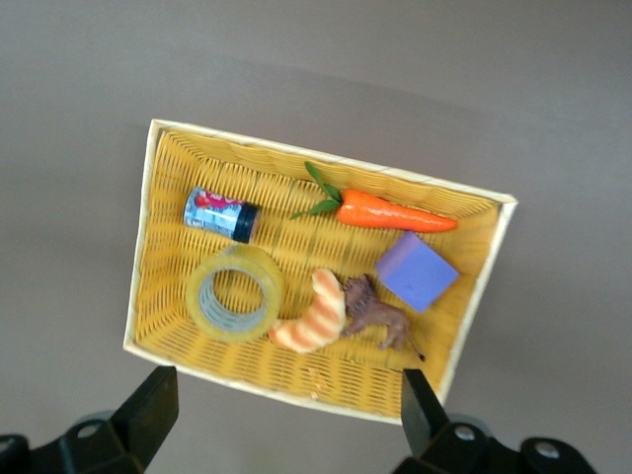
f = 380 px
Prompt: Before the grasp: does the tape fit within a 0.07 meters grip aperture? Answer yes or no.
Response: No

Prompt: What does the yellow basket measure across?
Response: 0.382 meters or so.

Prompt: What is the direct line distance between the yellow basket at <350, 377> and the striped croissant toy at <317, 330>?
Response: Looks like 0.082 meters.

